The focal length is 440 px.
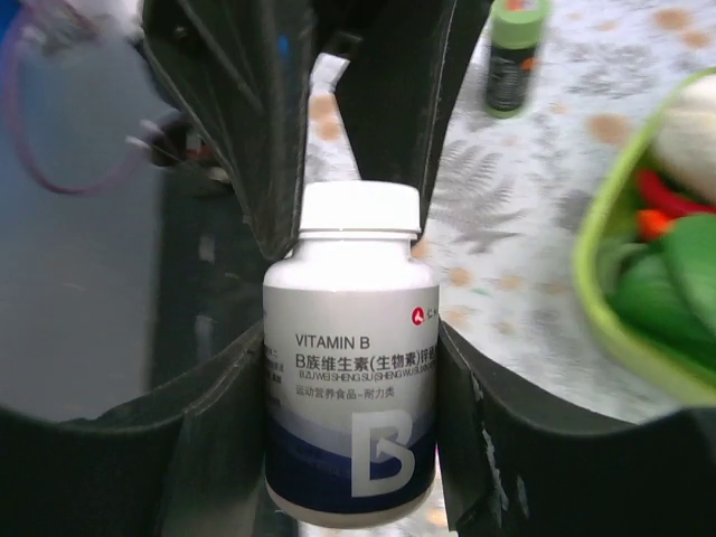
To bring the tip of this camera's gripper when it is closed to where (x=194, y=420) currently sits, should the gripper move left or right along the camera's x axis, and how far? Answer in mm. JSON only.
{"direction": "left", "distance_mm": 26}

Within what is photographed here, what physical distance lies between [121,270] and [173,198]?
0.095m

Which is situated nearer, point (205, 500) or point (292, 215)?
point (205, 500)

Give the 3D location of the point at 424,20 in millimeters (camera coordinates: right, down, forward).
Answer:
(20, -75, 130)

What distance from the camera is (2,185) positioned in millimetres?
536

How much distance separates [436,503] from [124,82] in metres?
0.635

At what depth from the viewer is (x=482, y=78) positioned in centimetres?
44.1

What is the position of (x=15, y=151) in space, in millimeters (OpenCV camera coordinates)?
(-444, -158, 562)

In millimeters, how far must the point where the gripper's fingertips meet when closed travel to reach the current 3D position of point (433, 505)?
208

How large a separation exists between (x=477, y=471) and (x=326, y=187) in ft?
0.237

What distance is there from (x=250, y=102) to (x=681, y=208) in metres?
0.311

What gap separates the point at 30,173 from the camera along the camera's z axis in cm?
53.6

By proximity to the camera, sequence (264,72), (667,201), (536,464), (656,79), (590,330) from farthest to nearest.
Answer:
(656,79), (590,330), (667,201), (264,72), (536,464)

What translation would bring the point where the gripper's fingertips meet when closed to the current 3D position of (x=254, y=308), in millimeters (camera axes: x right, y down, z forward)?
(-94, 13, 254)

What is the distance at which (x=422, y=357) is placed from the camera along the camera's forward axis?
0.113m

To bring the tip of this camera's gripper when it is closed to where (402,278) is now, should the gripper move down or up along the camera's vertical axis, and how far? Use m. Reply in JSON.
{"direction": "up", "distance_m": 0.018}

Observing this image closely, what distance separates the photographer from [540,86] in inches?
18.45

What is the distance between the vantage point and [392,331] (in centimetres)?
10.6

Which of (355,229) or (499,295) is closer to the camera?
(355,229)

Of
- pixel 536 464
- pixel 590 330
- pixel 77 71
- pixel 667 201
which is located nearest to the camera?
pixel 536 464

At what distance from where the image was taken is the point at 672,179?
31.3 cm

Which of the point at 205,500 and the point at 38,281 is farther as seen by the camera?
the point at 38,281

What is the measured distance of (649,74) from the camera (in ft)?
1.486

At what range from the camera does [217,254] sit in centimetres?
43.5

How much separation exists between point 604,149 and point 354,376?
0.419 m

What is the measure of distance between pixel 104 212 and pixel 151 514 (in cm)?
50.4

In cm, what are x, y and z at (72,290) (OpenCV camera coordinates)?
(-29.2, 1.7, 44.3)
